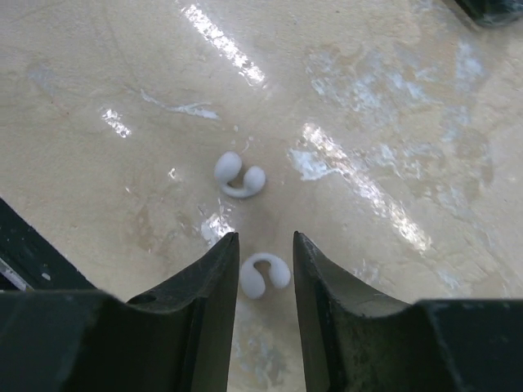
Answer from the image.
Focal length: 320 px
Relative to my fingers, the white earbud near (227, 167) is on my left.
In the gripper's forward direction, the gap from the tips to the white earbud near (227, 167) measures 1.6 inches.
